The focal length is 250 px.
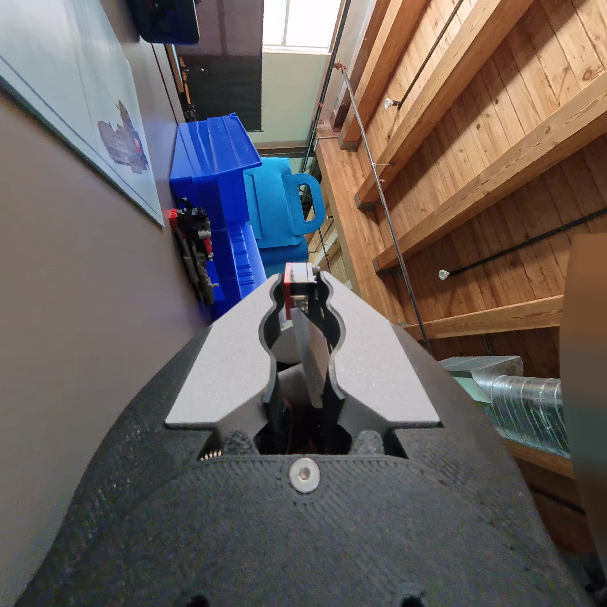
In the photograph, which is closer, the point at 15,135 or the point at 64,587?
the point at 64,587

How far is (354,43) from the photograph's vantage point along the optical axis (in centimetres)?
364.9

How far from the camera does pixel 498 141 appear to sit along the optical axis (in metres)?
2.389

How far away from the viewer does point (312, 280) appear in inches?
5.44

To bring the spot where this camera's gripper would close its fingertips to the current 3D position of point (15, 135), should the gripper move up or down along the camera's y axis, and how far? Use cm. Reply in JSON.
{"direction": "up", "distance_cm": 3.1}

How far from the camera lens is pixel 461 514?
1.78 inches

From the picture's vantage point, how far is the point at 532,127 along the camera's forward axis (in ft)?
6.941

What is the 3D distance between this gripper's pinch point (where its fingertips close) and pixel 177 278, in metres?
0.138

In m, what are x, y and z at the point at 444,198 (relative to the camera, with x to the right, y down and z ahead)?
(1.702, -1.274, 3.078)

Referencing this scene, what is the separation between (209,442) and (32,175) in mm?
92

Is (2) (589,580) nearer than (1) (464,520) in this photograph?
No

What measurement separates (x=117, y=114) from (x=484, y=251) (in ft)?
10.879

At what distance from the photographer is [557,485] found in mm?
2427

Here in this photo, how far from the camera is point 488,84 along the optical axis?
239.1cm

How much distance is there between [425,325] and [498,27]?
2888 millimetres

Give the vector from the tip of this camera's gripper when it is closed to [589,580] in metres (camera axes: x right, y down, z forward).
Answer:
(0.214, 0.224, 0.039)

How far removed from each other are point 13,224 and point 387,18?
15.218 ft

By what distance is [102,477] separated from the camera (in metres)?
0.054

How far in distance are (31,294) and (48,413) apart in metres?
0.031

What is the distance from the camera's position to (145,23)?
0.844 ft

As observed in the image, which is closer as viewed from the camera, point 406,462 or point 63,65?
point 406,462

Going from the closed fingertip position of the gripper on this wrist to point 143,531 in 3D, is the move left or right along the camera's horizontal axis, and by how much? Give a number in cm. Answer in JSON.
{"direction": "left", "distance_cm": 2.7}

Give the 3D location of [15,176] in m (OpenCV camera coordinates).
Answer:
(-0.077, -0.034, 0.068)

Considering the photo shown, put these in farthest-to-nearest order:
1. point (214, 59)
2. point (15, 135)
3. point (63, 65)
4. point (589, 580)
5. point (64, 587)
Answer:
point (214, 59) > point (589, 580) > point (63, 65) > point (15, 135) > point (64, 587)

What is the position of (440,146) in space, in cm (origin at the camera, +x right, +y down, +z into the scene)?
(162.0, -184.8, 300.4)

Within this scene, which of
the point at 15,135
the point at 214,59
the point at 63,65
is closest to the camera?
the point at 15,135

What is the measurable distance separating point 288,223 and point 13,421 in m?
0.701
